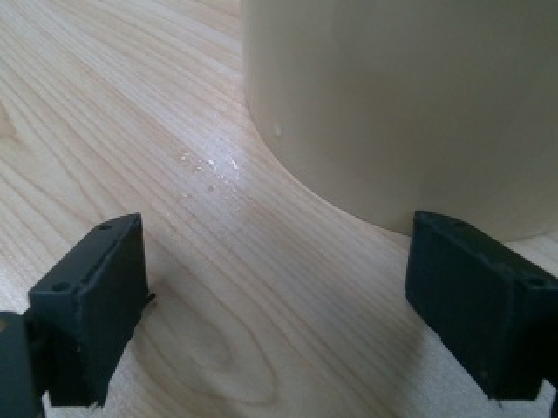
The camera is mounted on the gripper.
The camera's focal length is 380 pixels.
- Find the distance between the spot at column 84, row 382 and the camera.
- Approx. 5.9 cm.
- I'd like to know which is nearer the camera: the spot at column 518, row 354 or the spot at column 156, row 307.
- The spot at column 518, row 354.
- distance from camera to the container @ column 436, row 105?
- Approx. 8.0 cm.
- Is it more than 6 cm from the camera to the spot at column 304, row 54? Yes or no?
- Yes.
